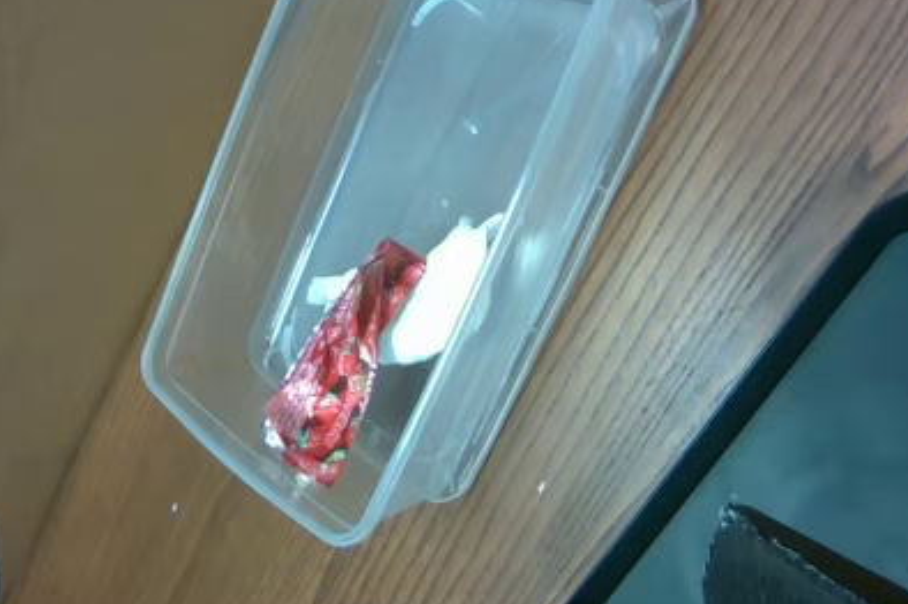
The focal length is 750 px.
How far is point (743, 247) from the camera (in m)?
0.360
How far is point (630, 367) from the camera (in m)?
0.385
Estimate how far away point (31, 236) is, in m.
0.504
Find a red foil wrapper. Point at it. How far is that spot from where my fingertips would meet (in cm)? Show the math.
Where the fingertips would meet: pixel (345, 543), depth ≈ 9.5 cm
Red foil wrapper: pixel (314, 409), depth ≈ 40.9 cm
Forward = object depth − fingertip depth = 40.9 − 9.5 = 31.4 cm
Right of the fingertips ≈ -1.7 cm
Down from the fingertips ≈ 4.2 cm
Distance = √(forward² + right² + down²) = √(31.4² + (-1.7)² + 4.2²) = 31.7 cm
